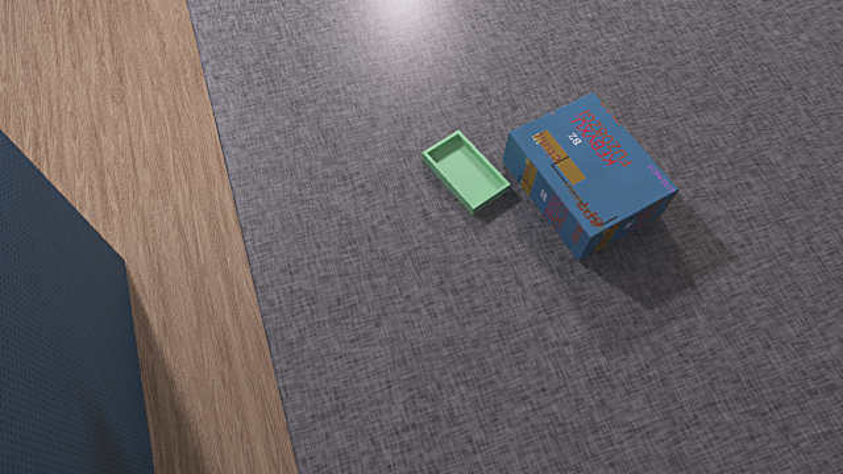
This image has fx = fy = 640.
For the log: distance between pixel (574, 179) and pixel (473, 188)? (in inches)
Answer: 3.7 inches.
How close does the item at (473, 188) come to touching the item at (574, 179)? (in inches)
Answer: 0.5 inches.
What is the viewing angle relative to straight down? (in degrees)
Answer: 27 degrees.
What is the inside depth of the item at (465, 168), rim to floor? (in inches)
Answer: 0.3 inches.
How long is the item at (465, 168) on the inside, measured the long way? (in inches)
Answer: 2.7 inches.
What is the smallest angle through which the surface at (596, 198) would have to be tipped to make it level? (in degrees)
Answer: 0 degrees.
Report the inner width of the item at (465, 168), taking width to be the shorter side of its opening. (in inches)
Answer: 1.5 inches.
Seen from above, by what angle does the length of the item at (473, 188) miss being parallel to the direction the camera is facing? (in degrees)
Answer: 38 degrees.
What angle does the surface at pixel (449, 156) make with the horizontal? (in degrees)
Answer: 0 degrees.
